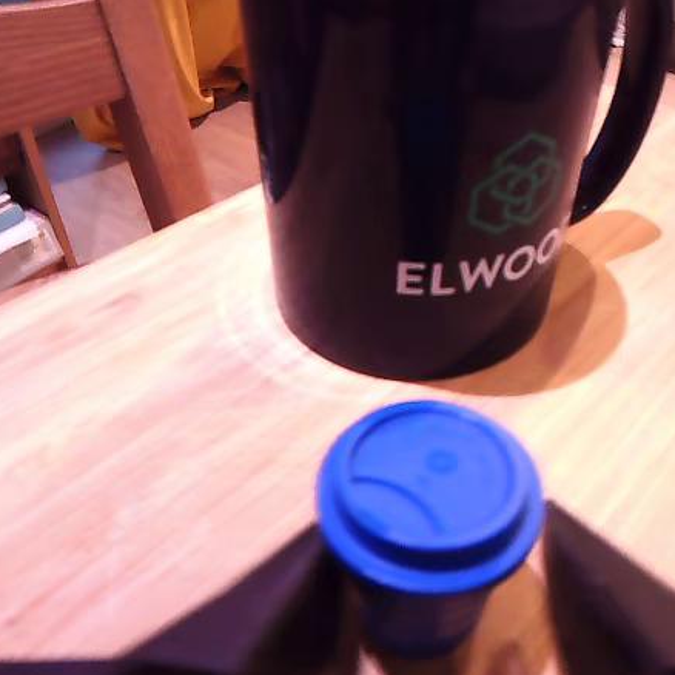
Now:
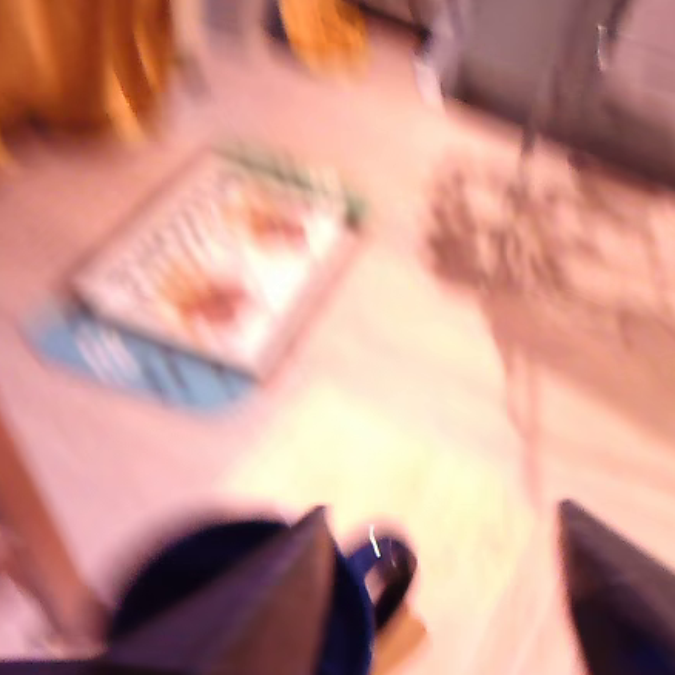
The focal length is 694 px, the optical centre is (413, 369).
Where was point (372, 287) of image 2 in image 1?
hidden
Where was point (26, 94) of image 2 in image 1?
[230, 50]
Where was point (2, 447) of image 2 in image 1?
[186, 162]
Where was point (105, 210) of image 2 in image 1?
hidden
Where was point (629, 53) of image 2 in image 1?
out of view
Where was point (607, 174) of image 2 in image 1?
out of view
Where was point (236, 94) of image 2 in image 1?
hidden
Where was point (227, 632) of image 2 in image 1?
on the gripper
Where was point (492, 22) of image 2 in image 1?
out of view
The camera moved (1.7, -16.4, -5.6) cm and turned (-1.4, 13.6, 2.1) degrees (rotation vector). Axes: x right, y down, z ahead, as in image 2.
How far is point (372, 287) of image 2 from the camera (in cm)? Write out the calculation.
Match in image 1: hidden, so can't triangulate
Estimated depth ~ 151.1 cm
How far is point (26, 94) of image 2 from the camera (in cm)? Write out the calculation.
Match in image 1: (230, 50)
Lens distortion: small
Without the rotation = (230, 50) rotated by (1.4, -13.6, -2.1) degrees = (21, 6)
Parallax in y = 6 - 94 = -88 px
Pixels from centre = 6 - 369 = -363 px
Depth = (focal length * move down - pixels from centre * move ahead) / parallax = (694 * (-16.4) - (-363) * (-5.6)) / (-88) = (-11381.6 - 2032.8) / (-88) = -13414.4 / (-88) = 152.4 cm
